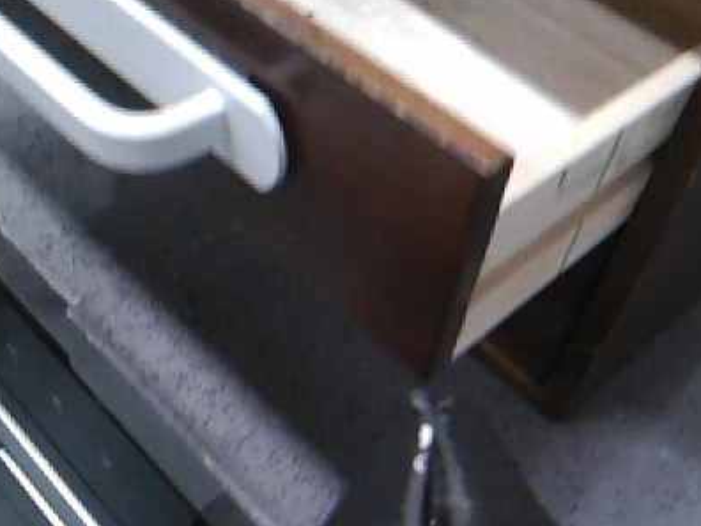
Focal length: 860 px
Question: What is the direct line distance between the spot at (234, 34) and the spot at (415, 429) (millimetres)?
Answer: Approximately 141 mm.

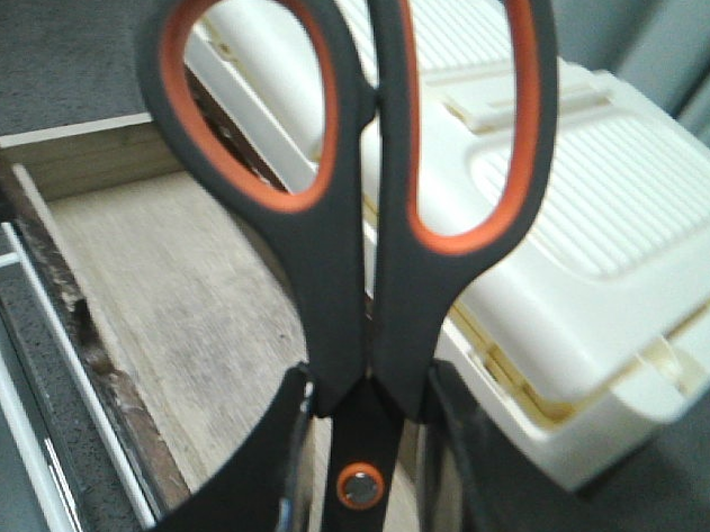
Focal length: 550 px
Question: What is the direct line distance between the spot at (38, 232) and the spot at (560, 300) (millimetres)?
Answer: Approximately 236 mm.

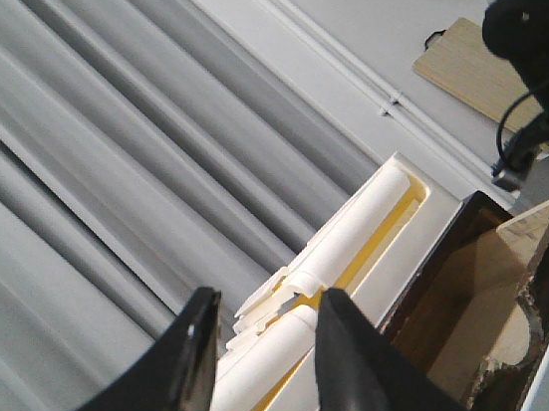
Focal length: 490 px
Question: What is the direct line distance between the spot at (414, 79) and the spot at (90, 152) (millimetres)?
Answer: Approximately 777 mm.

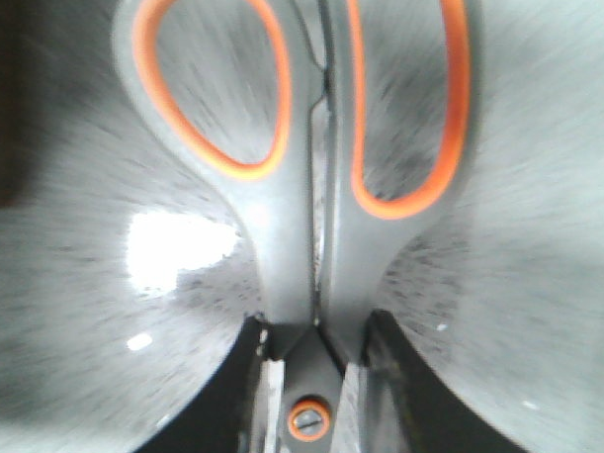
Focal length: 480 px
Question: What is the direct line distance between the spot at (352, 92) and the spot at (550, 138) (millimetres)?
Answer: Approximately 117 mm.

